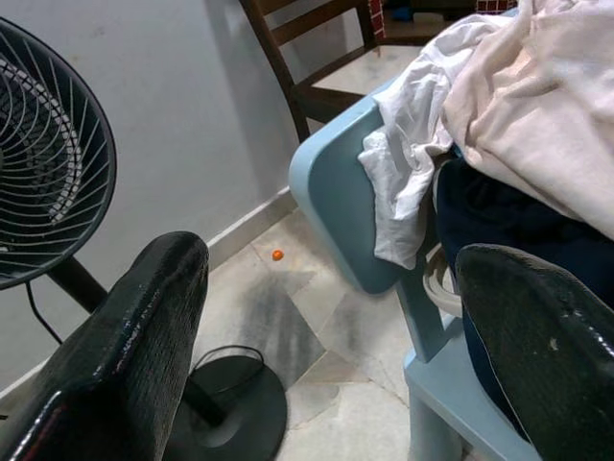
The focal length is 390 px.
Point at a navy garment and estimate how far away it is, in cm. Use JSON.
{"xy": [481, 210], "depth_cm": 25.9}
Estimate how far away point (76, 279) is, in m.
0.538
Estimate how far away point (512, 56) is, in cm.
23.8
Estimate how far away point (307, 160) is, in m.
0.323
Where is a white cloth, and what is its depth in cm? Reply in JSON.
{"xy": [395, 158], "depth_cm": 32.3}
